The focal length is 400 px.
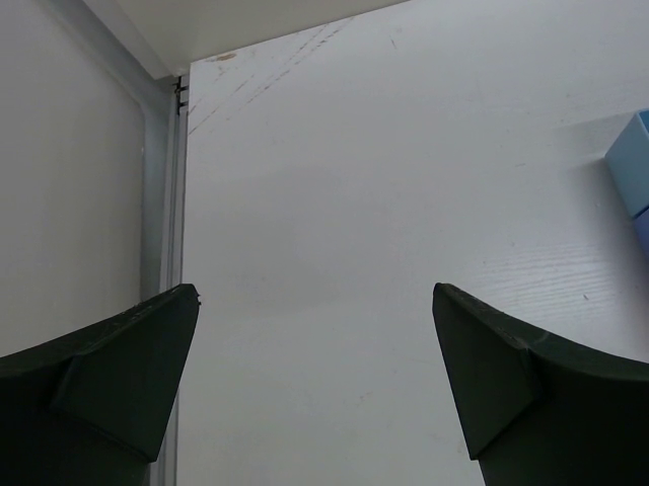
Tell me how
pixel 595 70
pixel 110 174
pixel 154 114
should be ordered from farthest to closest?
pixel 154 114
pixel 110 174
pixel 595 70

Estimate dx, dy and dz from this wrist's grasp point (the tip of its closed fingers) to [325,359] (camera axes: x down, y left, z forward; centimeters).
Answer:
(9.6, -0.3, 25.1)

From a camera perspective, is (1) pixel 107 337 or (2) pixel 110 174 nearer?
(1) pixel 107 337

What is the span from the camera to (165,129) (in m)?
0.630

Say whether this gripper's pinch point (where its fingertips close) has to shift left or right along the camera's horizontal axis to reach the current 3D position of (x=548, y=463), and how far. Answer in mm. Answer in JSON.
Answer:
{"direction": "right", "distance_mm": 48}

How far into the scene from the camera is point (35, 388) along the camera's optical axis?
70 millimetres

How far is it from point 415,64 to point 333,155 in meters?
0.156

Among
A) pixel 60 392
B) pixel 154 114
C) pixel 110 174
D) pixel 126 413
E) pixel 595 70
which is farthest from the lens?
pixel 154 114

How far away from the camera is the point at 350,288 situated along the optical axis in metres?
0.418

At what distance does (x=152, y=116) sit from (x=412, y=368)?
1.847ft

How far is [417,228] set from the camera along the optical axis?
42.2 centimetres

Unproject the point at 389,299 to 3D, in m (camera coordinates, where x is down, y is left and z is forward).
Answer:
(0.052, -0.064, 0.405)

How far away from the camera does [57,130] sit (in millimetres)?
452

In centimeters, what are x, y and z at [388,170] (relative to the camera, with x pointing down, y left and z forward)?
(-8.9, -7.0, 45.1)

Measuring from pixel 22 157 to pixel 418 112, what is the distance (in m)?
0.428

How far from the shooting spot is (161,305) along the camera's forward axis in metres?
0.122

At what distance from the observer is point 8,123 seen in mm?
391

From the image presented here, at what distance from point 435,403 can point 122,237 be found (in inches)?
17.51

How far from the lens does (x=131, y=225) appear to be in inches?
22.01

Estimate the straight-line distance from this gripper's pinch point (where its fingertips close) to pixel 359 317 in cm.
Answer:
26.5

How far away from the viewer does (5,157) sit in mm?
381

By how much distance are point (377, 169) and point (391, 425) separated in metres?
0.271

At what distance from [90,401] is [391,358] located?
1.082 ft

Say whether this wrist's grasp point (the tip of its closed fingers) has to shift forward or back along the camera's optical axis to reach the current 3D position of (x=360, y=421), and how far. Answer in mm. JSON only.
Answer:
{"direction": "forward", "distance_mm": 225}

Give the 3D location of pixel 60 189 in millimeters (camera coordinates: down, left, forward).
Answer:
(-66, 300, 441)

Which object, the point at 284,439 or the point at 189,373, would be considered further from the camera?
the point at 189,373
